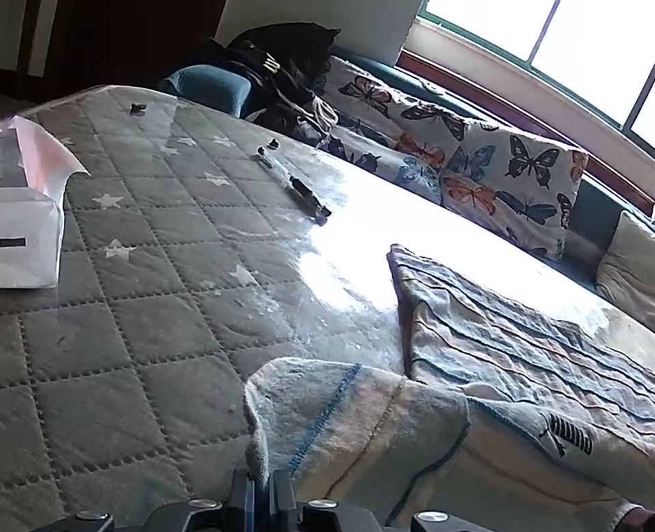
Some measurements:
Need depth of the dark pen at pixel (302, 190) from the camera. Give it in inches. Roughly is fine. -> 20
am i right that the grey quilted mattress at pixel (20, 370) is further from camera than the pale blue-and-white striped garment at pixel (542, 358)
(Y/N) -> N
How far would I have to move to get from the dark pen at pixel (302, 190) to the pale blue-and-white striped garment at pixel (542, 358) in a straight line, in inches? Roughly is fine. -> 11
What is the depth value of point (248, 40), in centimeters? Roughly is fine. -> 192
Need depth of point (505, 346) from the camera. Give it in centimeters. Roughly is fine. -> 43
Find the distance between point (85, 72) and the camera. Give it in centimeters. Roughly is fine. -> 232
